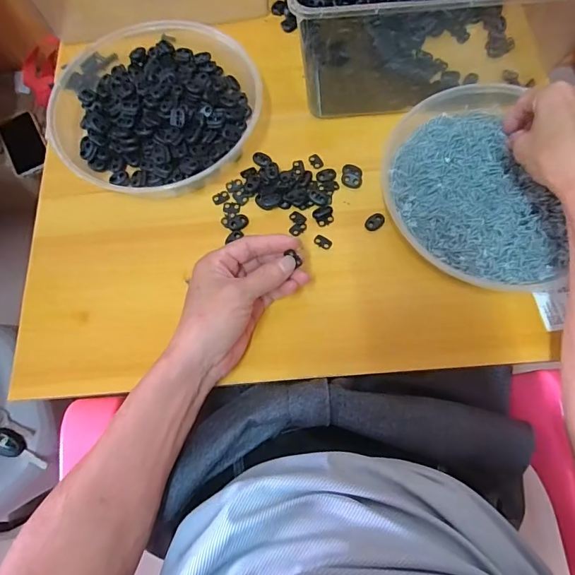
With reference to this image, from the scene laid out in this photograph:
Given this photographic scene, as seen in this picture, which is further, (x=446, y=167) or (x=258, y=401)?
(x=446, y=167)

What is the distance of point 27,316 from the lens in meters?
0.401

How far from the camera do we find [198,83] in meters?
0.472

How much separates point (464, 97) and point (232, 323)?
1.153 ft

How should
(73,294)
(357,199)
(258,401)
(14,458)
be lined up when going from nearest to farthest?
(258,401) < (73,294) < (357,199) < (14,458)

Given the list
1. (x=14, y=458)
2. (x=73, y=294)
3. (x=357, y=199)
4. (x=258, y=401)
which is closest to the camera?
(x=258, y=401)

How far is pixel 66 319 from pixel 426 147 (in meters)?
0.403

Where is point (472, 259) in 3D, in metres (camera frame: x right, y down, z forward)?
(0.182, -0.027, 0.401)

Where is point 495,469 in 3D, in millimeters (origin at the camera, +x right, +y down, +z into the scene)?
(190, 166, 373)

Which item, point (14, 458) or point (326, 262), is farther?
point (14, 458)

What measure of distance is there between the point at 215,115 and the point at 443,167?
10.06 inches

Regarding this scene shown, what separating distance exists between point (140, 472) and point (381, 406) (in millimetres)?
198

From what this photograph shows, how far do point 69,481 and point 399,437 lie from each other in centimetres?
26.2

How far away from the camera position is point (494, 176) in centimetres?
42.9

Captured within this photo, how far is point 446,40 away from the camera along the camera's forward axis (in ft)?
1.666

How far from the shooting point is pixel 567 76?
111.5 cm

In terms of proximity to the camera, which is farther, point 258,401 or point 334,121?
point 334,121

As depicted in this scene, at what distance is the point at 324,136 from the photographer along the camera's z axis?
1.539ft

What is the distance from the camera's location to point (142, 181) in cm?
44.6

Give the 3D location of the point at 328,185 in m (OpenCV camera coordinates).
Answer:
(0.045, -0.110, 0.443)

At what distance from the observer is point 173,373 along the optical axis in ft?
1.056

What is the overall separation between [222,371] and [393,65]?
1.297 feet

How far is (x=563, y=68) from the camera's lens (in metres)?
1.121
